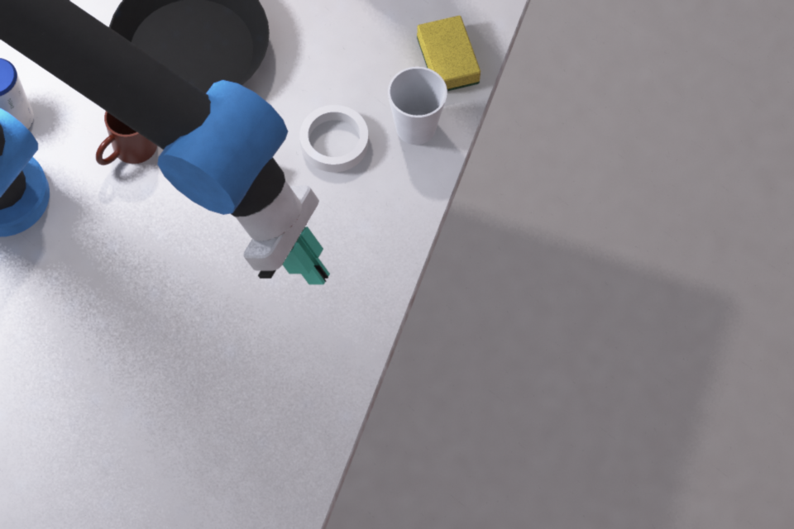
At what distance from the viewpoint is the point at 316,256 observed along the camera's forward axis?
5.895 feet

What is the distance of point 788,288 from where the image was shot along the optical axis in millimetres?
3099

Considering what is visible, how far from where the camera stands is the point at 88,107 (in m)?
2.299

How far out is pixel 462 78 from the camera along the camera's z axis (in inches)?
90.41

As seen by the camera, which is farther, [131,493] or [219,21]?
[219,21]

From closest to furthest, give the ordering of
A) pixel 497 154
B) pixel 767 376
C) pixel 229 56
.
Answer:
pixel 229 56 → pixel 767 376 → pixel 497 154

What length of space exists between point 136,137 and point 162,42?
0.708 ft

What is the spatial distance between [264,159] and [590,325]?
1495 mm

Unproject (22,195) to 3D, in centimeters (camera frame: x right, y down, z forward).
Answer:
(-53.0, -9.8, 219.6)

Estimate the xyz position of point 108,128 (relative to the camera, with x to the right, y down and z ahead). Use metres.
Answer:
(-0.407, -0.192, 2.193)

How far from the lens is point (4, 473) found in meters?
2.058

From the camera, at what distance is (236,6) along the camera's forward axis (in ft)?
7.747

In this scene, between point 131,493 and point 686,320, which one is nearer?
point 131,493

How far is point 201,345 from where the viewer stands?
213.9 cm

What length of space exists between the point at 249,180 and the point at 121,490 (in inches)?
22.88

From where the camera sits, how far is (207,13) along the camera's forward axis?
2.367 metres

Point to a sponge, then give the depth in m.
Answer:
(449, 52), 2.308 m

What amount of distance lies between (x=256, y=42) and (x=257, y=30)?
1.9 centimetres
